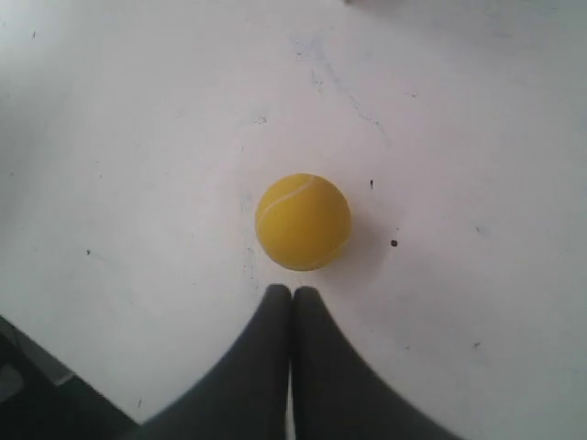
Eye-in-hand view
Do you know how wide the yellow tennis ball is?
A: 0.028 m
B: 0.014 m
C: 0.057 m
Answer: C
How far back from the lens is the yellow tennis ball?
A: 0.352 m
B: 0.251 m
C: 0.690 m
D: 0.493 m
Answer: B
